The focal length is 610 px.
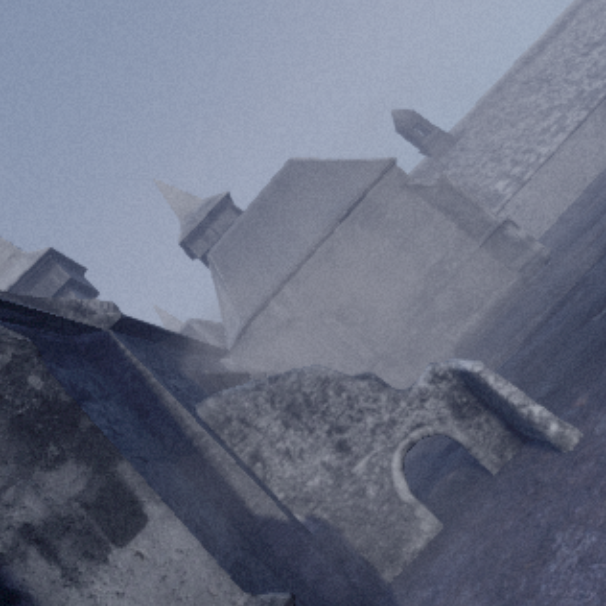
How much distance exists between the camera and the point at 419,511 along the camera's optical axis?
1170 cm

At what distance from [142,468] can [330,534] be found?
406cm

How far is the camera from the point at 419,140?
45.5 m

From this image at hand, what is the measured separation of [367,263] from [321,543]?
17.9m

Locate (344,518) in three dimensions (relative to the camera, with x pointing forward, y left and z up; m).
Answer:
(11.81, -0.66, -3.92)

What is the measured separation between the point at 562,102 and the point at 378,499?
3713cm

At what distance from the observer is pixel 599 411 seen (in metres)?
10.0

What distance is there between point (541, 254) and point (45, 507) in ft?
82.1

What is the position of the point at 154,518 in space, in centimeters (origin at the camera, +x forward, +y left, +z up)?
(420, 104, -146)

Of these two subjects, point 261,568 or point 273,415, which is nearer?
point 261,568

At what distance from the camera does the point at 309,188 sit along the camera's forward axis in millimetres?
30258

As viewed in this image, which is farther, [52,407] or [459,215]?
[459,215]

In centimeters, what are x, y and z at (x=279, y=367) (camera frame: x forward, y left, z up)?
(2764, 124, -278)

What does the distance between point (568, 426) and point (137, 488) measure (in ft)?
24.4

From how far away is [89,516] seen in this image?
394cm

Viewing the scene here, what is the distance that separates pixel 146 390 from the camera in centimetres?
1166

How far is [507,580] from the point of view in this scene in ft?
26.8

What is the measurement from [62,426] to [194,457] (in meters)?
7.51

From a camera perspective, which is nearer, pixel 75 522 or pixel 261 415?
pixel 75 522

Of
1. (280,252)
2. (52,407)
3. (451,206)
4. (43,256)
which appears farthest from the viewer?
(280,252)

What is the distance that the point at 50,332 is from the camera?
428 inches

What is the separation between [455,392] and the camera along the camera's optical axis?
1176cm

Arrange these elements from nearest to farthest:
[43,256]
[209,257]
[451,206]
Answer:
1. [43,256]
2. [451,206]
3. [209,257]
